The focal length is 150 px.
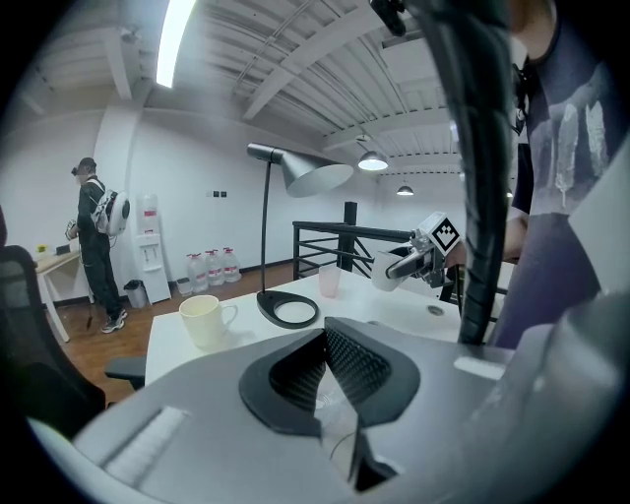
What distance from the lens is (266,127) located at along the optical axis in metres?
2.094

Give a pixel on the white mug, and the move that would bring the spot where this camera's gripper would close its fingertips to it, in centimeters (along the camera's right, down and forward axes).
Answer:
(380, 281), offset (12.9, 1.5, 19.6)

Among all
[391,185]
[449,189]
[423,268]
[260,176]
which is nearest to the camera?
[423,268]

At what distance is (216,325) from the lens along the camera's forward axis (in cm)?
25.6

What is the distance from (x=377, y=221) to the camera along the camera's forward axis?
486.8cm

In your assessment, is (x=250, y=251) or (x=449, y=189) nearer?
(x=250, y=251)

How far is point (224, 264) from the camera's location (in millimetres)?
2028

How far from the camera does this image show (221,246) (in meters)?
2.105

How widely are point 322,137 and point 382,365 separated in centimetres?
386.5

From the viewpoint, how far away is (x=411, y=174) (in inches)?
153.92

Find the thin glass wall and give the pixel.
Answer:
(333, 414)

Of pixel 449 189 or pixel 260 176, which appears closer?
pixel 260 176

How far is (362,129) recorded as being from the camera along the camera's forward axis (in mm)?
2101

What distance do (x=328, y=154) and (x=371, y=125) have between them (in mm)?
1226

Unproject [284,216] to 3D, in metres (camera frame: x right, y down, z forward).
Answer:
(-0.639, -0.659, 2.823)

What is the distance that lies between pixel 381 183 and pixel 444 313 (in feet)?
17.004

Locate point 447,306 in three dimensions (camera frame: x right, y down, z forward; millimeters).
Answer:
(468, 206, 415)

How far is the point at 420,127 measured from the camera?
5.205 ft

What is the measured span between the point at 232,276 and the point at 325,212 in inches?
96.99
